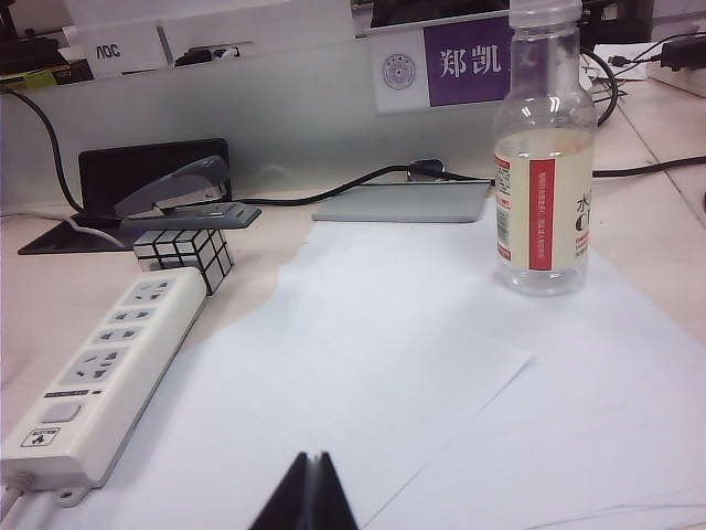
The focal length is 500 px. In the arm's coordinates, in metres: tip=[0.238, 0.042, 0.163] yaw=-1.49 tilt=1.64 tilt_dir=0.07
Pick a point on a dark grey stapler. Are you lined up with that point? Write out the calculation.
Dark grey stapler: at (182, 191)
Going straight down, the gripper lands: below the picture
Gap right in the picture: about -0.159 m
Gap up in the picture: about 0.338 m
Picture right, in the arm's axes = (cos(yaw), sin(yaw)) = (cos(-1.49), sin(-1.49)) = (0.081, -0.997)
Picture up, in the arm's axes = (-sin(yaw), cos(yaw)) = (0.997, 0.081)
Move = gap right * picture right + gap up * picture up = -0.159 * (0.081, -0.997) + 0.338 * (0.997, 0.081) = (0.324, 0.186) m
Goal = tip + move = (0.238, 0.042) + (0.324, 0.186) = (0.562, 0.228) m
Length of the move = sqrt(0.324^2 + 0.186^2) = 0.374 m
Lined up (within 0.02 m)? 0.374 >= 0.02, so no
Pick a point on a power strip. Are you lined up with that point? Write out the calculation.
Power strip: at (105, 374)
Going straight down, the gripper lands: below the picture
Gap right in the picture: about -0.177 m
Gap up in the picture: about 0.179 m
Picture right, in the arm's axes = (cos(yaw), sin(yaw)) = (cos(-1.49), sin(-1.49)) = (0.081, -0.997)
Picture up, in the arm's axes = (-sin(yaw), cos(yaw)) = (0.997, 0.081)
Move = gap right * picture right + gap up * picture up = -0.177 * (0.081, -0.997) + 0.179 * (0.997, 0.081) = (0.164, 0.191) m
Goal = tip + move = (0.238, 0.042) + (0.164, 0.191) = (0.402, 0.233) m
Length of the move = sqrt(0.164^2 + 0.191^2) = 0.252 m
Lined up (within 0.02 m)? 0.252 >= 0.02, so no
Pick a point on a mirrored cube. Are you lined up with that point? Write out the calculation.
Mirrored cube: at (184, 254)
Going straight down, the gripper lands: below the picture
Gap right in the picture: about -0.168 m
Gap up in the picture: about 0.317 m
Picture right, in the arm's axes = (cos(yaw), sin(yaw)) = (cos(-1.49), sin(-1.49)) = (0.081, -0.997)
Picture up, in the arm's axes = (-sin(yaw), cos(yaw)) = (0.997, 0.081)
Move = gap right * picture right + gap up * picture up = -0.168 * (0.081, -0.997) + 0.317 * (0.997, 0.081) = (0.302, 0.193) m
Goal = tip + move = (0.238, 0.042) + (0.302, 0.193) = (0.540, 0.235) m
Length of the move = sqrt(0.302^2 + 0.193^2) = 0.358 m
Lined up (within 0.02 m)? 0.358 >= 0.02, so no
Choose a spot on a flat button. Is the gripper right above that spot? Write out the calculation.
Flat button: at (61, 412)
Going straight down, the gripper lands: below the picture
Gap right in the picture: about -0.192 m
Gap up in the picture: about 0.150 m
Picture right, in the arm's axes = (cos(yaw), sin(yaw)) = (cos(-1.49), sin(-1.49)) = (0.081, -0.997)
Picture up, in the arm's axes = (-sin(yaw), cos(yaw)) = (0.997, 0.081)
Move = gap right * picture right + gap up * picture up = -0.192 * (0.081, -0.997) + 0.150 * (0.997, 0.081) = (0.134, 0.204) m
Goal = tip + move = (0.238, 0.042) + (0.134, 0.204) = (0.372, 0.246) m
Length of the move = sqrt(0.134^2 + 0.204^2) = 0.244 m
Lined up (within 0.02 m)? 0.244 >= 0.02, so no
